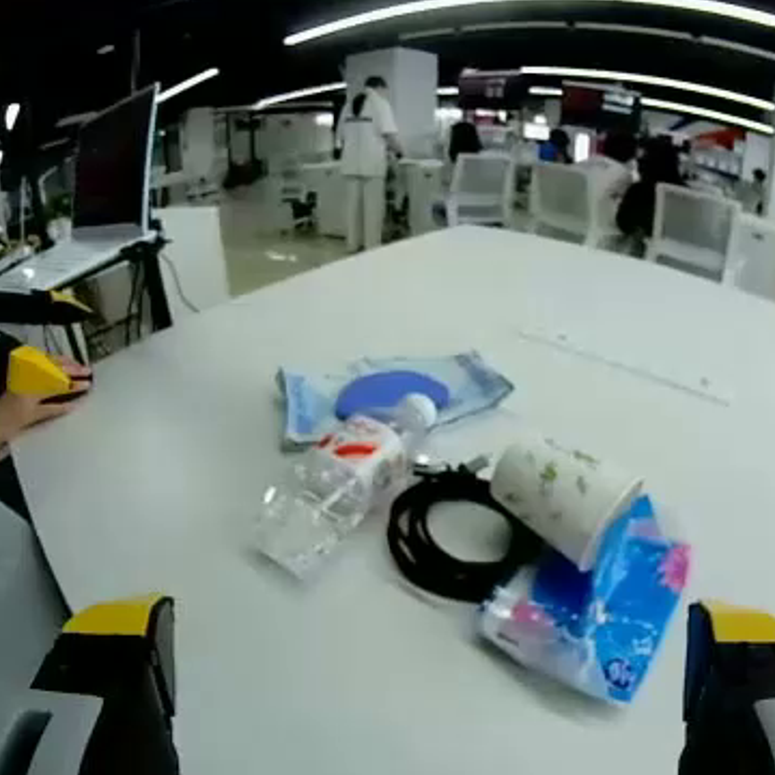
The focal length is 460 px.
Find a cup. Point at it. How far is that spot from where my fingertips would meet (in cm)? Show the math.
Where the fingertips would meet: at (457, 591), depth ≈ 12.8 cm
Cup: at (565, 494), depth ≈ 25.0 cm
Ahead = object depth - fingertip depth = 25.0 - 12.8 = 12.2 cm
Right of the fingertips ≈ 7.2 cm
Down from the fingertips ≈ -0.4 cm
Straight-line distance = √(ahead² + right² + down²) = √(12.2² + 7.2² + (-0.4)²) = 14.2 cm
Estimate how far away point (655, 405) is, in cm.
44.6
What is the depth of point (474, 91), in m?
3.035
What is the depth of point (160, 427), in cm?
41.7
